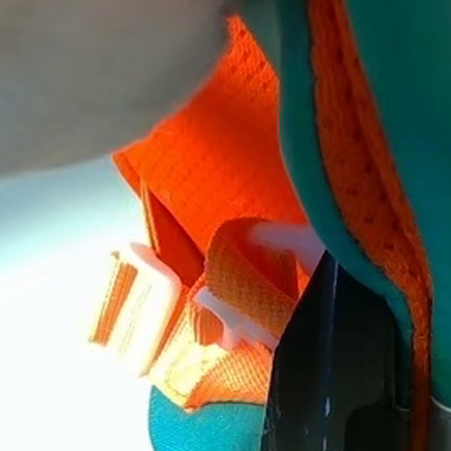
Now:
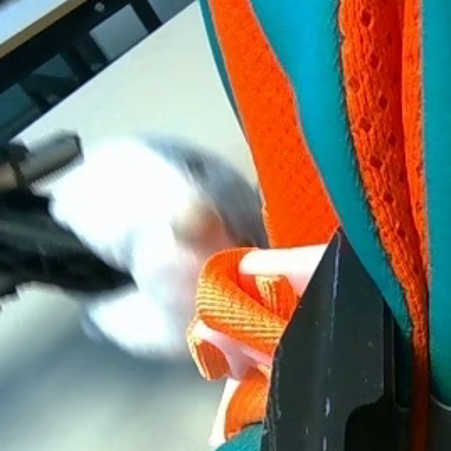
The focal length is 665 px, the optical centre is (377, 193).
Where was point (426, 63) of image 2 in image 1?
moved
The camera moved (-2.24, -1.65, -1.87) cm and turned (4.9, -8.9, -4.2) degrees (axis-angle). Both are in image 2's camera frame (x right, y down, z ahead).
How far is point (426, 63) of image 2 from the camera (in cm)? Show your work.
Match in image 1: it moved, so can't triangulate
Depth by eye ~ 7.3 cm
